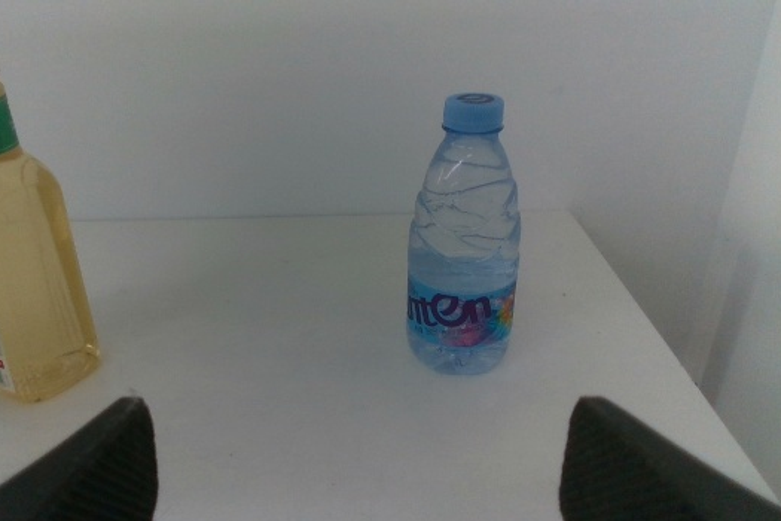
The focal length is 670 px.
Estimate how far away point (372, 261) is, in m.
0.556
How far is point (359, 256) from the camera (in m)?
0.562
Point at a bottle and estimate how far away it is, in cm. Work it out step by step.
Position in the image: (464, 225)
Endpoints: (455, 374), (474, 95)
Apparent size = sqrt((474 - 455)**2 + (374 - 95)**2) = 280 px
Physical size ~ 16.4 cm
Distance = focal length * physical size / apparent size = 670 * 16.4 / 280 = 39.2 cm
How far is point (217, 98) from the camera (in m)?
0.589
